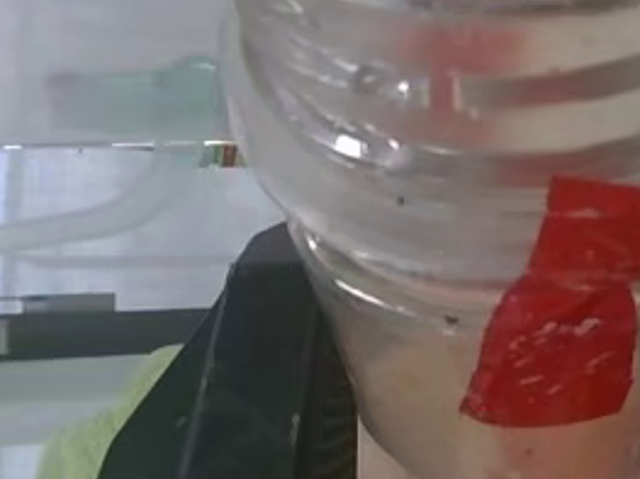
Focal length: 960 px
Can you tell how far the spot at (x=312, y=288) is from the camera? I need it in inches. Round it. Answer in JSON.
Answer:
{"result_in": 3}
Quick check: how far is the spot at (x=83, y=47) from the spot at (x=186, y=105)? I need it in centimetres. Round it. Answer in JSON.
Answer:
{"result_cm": 4}
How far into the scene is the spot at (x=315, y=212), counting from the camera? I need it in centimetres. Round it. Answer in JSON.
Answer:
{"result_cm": 6}
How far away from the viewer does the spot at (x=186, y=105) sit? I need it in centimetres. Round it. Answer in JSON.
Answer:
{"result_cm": 37}
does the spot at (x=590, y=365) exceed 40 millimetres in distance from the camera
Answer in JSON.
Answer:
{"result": true}
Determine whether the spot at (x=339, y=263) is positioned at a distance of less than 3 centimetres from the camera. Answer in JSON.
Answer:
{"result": false}
